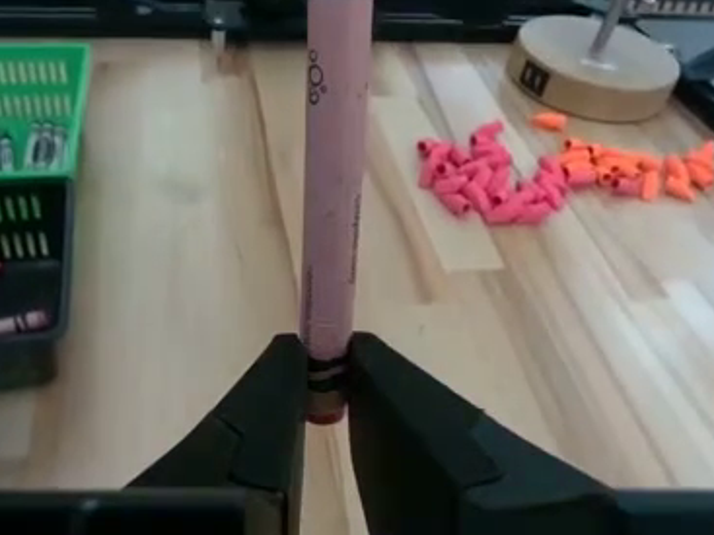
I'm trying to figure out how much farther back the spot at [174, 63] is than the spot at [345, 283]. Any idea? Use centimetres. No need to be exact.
Looks like 43 cm.
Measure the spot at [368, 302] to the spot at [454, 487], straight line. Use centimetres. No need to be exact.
roughly 30 cm
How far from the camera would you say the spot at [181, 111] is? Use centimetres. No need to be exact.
48 cm or so.
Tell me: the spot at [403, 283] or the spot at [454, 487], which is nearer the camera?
The spot at [454, 487] is the nearer one.
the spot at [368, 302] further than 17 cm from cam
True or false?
True
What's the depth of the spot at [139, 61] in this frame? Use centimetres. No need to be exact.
The camera is 52 cm from the spot at [139, 61].
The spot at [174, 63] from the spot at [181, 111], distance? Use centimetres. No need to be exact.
It comes to 8 cm.
